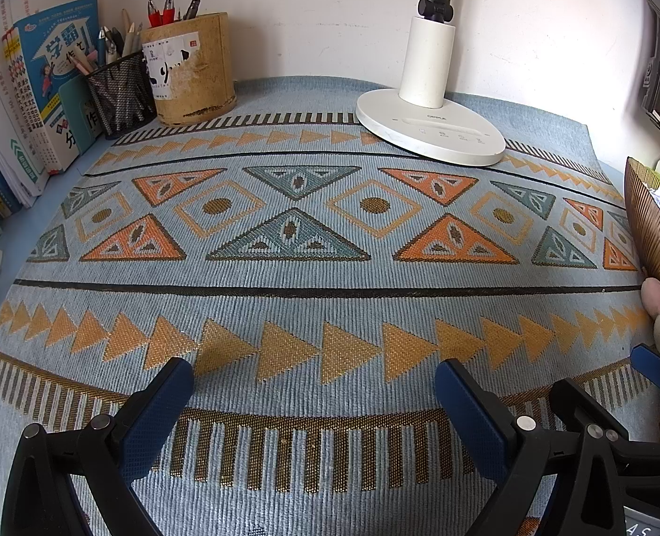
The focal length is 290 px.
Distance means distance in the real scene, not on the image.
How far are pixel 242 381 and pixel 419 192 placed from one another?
0.161 metres

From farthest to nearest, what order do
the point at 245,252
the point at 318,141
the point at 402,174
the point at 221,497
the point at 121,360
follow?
the point at 318,141 → the point at 402,174 → the point at 245,252 → the point at 121,360 → the point at 221,497

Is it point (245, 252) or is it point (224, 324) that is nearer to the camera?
point (224, 324)

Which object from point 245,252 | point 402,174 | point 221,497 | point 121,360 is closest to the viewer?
point 221,497

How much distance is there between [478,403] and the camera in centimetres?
7.2

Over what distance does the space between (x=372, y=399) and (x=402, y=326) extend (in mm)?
37

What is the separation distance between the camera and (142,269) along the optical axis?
138 mm

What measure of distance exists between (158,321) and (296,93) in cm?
29.9

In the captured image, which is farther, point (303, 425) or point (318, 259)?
point (318, 259)

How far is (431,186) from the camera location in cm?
19.5

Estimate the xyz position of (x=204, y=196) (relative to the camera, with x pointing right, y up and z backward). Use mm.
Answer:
(-83, 49, -177)

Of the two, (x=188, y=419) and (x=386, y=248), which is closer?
(x=188, y=419)

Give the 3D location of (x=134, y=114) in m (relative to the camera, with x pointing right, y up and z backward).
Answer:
(-0.228, 0.187, -0.250)

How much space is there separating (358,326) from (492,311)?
2.87 inches

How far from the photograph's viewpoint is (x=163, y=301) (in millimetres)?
127

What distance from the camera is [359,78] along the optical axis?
305mm

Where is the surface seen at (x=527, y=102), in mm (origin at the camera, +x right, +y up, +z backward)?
(296, 246, -301)

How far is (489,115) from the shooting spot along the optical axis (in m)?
0.317

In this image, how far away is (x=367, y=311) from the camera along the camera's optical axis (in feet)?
0.428

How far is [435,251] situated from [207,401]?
0.451ft

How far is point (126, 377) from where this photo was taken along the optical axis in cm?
10.1

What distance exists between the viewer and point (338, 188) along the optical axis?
7.30 inches

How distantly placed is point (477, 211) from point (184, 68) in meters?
0.284
